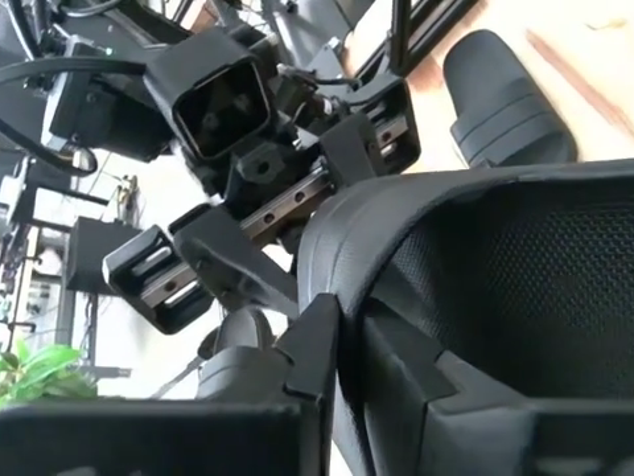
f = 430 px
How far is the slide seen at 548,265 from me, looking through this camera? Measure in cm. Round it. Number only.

13

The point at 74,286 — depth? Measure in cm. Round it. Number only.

320

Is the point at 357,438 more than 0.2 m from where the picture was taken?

no

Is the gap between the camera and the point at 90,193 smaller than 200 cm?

no

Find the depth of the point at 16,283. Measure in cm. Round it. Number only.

338

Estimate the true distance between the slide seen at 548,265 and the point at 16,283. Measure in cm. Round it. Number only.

410

